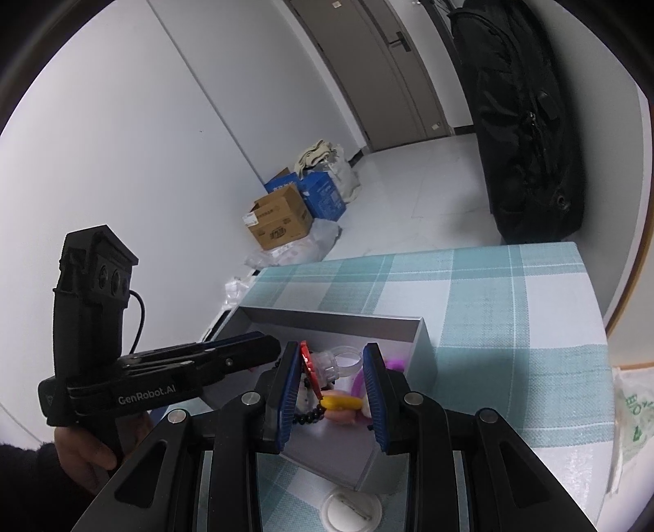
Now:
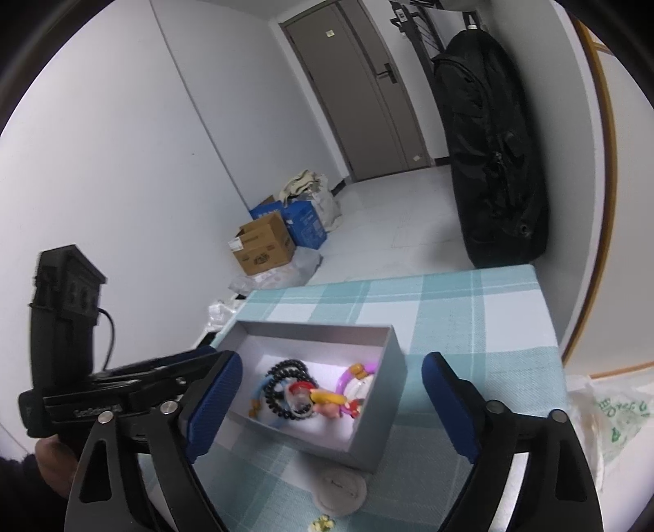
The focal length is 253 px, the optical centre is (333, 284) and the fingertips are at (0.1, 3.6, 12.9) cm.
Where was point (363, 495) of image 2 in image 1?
[377, 519]
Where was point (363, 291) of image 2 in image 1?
[384, 268]
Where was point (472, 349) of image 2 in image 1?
[513, 343]
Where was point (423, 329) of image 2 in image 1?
[455, 315]
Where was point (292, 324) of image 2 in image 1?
[299, 311]
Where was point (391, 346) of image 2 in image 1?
[421, 341]
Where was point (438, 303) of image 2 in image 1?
[471, 283]
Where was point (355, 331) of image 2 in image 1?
[380, 322]
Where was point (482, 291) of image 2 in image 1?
[523, 271]
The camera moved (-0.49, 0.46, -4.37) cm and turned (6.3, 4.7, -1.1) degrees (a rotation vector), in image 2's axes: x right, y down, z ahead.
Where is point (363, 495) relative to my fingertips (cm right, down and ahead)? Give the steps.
Match in image 1: (377, 519)
Lens distortion: too large to triangulate
Depth ≈ 13.0 cm
Right of the camera ≈ 2.1 cm
Down from the camera ≈ 14.9 cm
From the fingertips = (right, down, depth) - fingertips = (2.1, 14.9, 13.0) - (0.1, 3.6, 12.9) = (2.0, 11.3, 0.1) cm
Would the fingertips close on that exact spot? no
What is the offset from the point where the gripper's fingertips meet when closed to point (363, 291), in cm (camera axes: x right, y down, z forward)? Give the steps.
Match in image 1: (384, 268)
Lens distortion: small
Corrected for the turn = (384, 268) rotated by (-6.3, -4.7, 1.1) degrees = (363, 297)
Disparity in y = 297 - 291 = 6 px, too small to triangulate
Depth ≈ 33.0 cm
Right of the camera = (x - centre x) * depth / focal length = (363 - 333) * 33.0 / 253 = 3.9 cm
Down from the camera = (y - centre y) * depth / focal length = (291 - 284) * 33.0 / 253 = 0.9 cm
From the fingertips = (right, down, depth) - fingertips = (3.9, 0.9, 33.0) - (0.1, 3.6, 12.9) = (3.8, -2.7, 20.1) cm
Would the fingertips close on that exact spot? no
